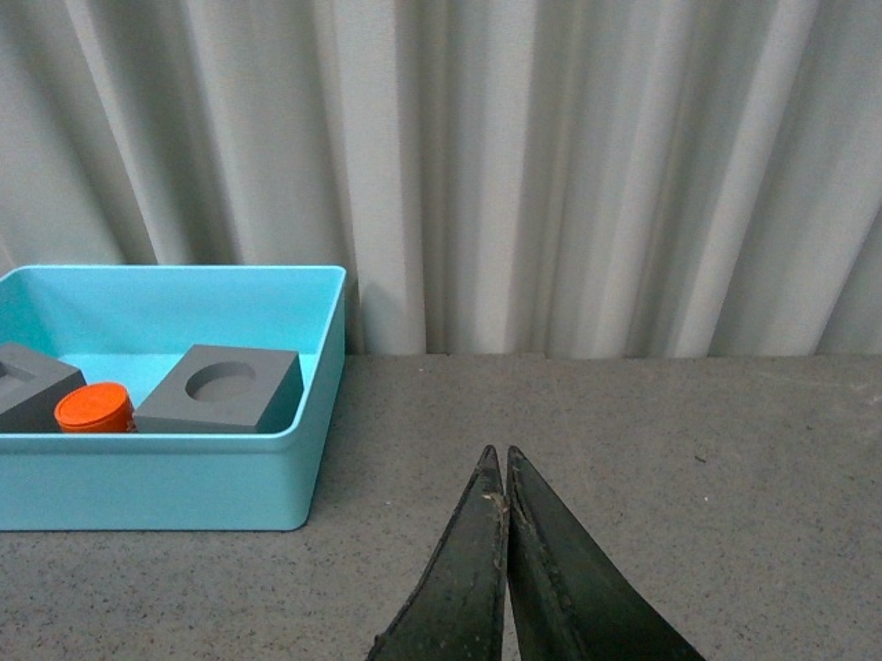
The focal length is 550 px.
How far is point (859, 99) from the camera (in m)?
0.47
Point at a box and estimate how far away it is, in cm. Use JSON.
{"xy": [120, 322], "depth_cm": 56.2}
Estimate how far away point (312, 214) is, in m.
0.54
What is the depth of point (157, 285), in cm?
54.1
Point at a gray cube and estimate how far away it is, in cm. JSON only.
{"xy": [222, 389], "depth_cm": 42.1}
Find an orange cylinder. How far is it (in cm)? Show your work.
Position in the image: (99, 406)
Edge pixels: (57, 406), (132, 406)
Size in pixels = 132 - 57 = 75 px
Physical size ≈ 4.9 cm
Distance = focal length * physical size / size in pixels = 550 * 4.9 / 75 = 35.9 cm
